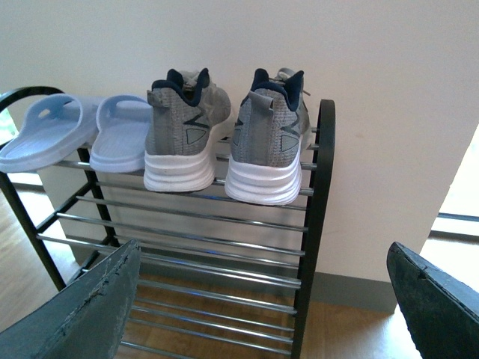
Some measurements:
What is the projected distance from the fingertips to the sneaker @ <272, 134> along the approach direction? 20.5 cm
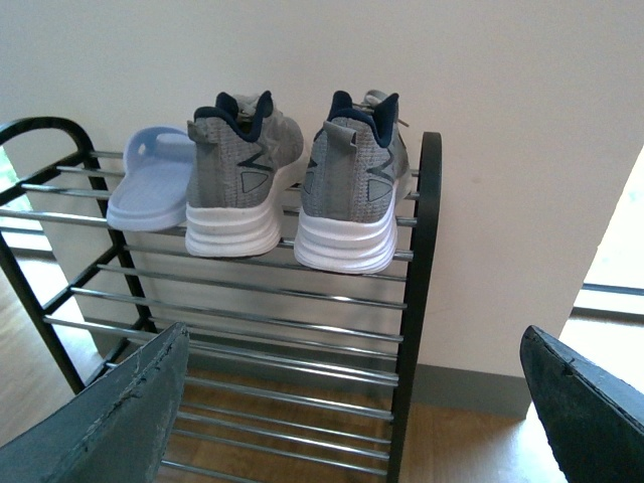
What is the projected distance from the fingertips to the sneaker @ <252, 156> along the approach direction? 24.4 cm
